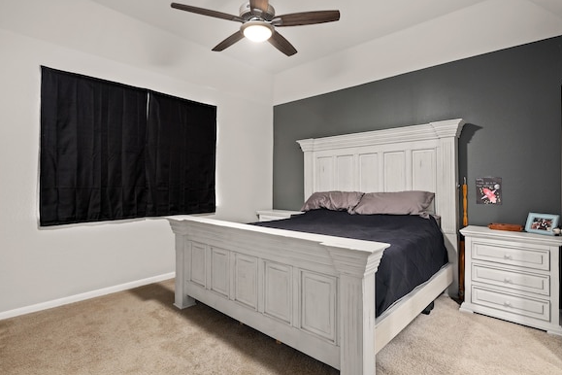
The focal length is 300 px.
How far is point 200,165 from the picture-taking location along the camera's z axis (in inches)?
155

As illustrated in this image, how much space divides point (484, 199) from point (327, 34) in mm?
2509

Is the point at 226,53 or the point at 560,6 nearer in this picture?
the point at 560,6

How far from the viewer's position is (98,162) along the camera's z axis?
3.04 metres

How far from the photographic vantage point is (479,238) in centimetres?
256

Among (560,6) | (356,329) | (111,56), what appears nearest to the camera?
(356,329)

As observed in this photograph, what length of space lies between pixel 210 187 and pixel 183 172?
418 mm

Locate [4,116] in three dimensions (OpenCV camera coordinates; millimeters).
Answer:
(-2303, -595, 2543)

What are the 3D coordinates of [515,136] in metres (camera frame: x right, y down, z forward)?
(2.19, -0.48, 2.78)

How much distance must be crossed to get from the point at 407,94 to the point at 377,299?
8.86 feet

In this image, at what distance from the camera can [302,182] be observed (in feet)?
15.0

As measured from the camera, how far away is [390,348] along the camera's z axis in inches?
79.2

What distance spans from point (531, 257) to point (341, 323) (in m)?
1.80

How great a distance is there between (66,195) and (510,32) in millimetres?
4451

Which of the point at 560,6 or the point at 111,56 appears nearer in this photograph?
the point at 560,6

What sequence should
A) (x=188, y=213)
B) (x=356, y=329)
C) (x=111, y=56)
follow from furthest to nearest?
(x=188, y=213)
(x=111, y=56)
(x=356, y=329)

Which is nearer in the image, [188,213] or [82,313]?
[82,313]

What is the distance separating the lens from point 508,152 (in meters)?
2.82

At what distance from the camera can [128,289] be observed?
3.26 meters

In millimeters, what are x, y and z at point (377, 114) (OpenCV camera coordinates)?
(1212, -925, 3781)

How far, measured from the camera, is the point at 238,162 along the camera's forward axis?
4.42 metres

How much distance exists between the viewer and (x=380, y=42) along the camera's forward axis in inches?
145

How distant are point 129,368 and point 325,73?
395 cm
